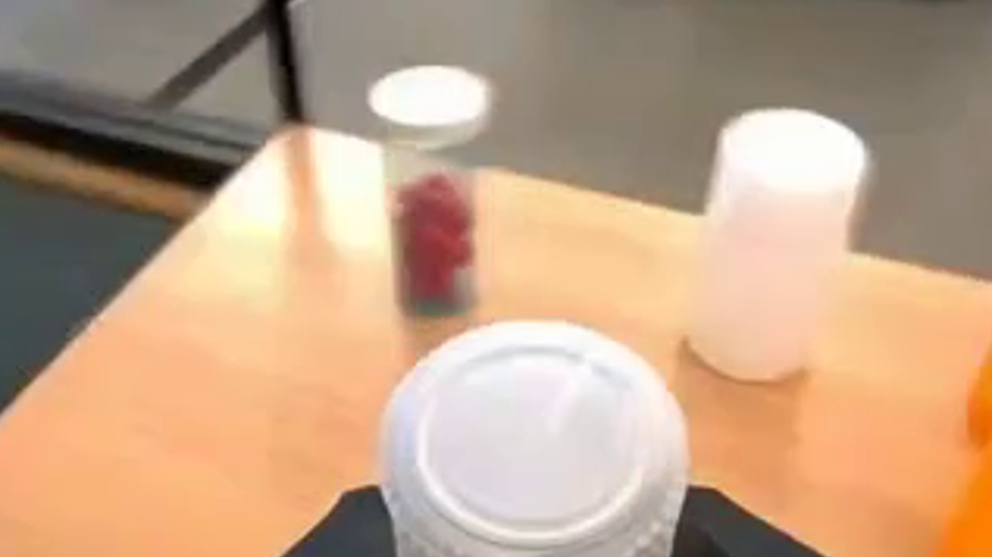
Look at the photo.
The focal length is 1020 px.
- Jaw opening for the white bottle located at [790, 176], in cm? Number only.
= 3.1
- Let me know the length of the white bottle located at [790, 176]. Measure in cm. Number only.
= 6.4
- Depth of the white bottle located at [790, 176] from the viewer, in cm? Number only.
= 22.2
